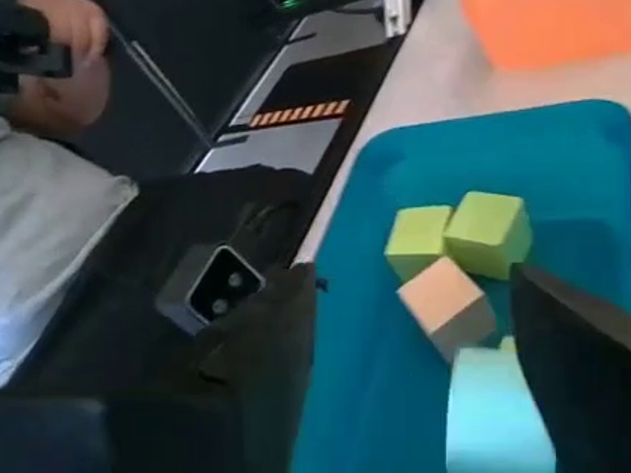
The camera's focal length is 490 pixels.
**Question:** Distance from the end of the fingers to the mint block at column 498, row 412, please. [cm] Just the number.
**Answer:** 6.8

